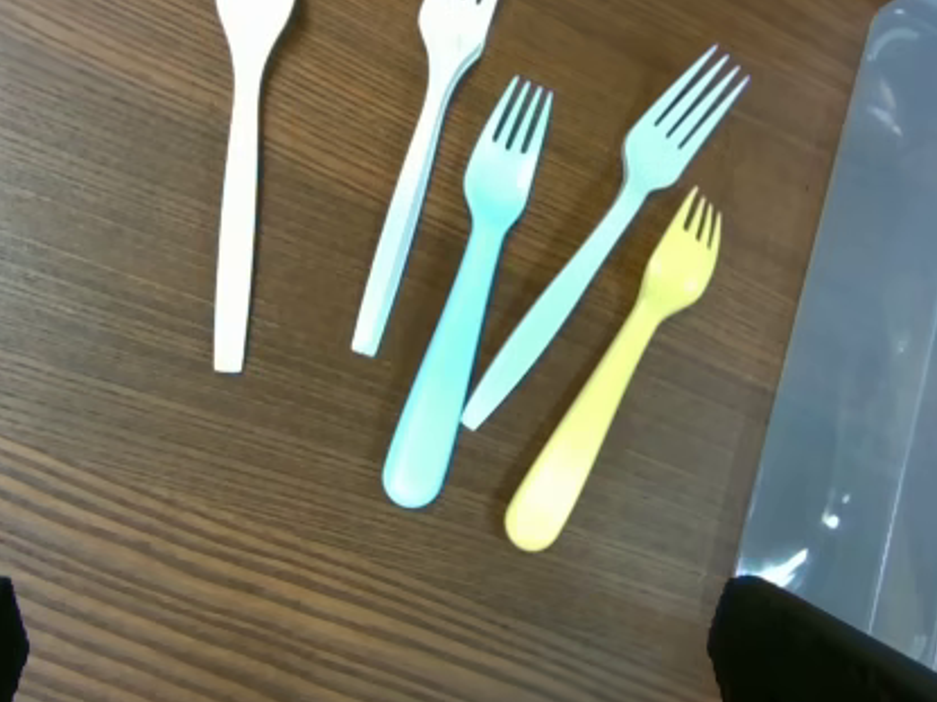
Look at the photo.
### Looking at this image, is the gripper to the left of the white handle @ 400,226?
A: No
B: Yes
B

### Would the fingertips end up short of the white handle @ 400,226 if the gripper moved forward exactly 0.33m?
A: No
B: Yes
A

